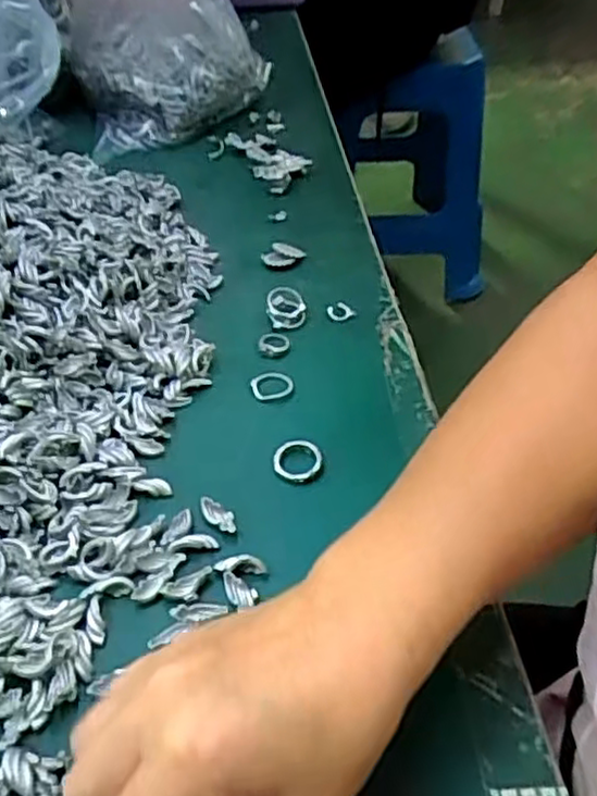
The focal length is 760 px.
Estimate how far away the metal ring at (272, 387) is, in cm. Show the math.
Edges: (250, 386), (294, 386)
Actual size ≈ 2.5 cm
Apparent size = 294 − 250 = 44 px
Depth = focal length × actual size / apparent size = 760 × 2.5 / 44 = 43.2 cm
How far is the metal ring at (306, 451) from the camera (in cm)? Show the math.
Edges: (272, 462), (324, 462)
Actual size ≈ 2.7 cm
Apparent size = 324 − 272 = 52 px
Depth = focal length × actual size / apparent size = 760 × 2.7 / 52 = 39.5 cm
